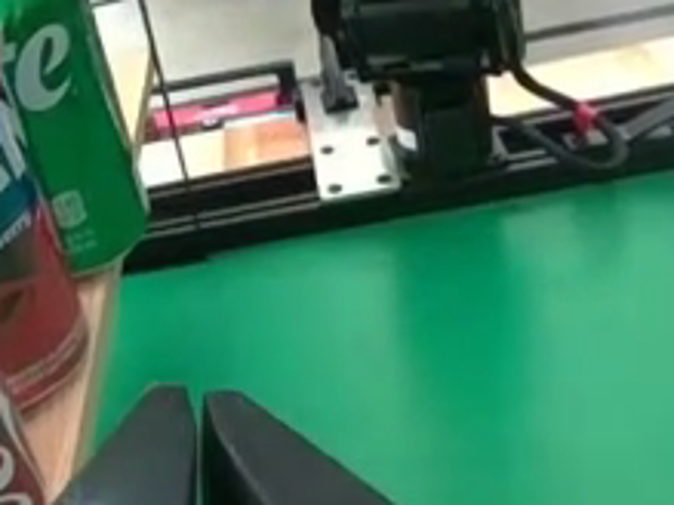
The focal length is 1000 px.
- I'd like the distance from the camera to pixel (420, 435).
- Roughly 19.1 in
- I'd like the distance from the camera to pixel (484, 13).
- Roughly 22.9 in
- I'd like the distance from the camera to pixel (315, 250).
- Roughly 24.8 in
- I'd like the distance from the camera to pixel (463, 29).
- Roughly 22.9 in
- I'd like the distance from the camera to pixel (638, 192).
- Roughly 24.7 in
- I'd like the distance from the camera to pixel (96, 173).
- Roughly 13.7 in
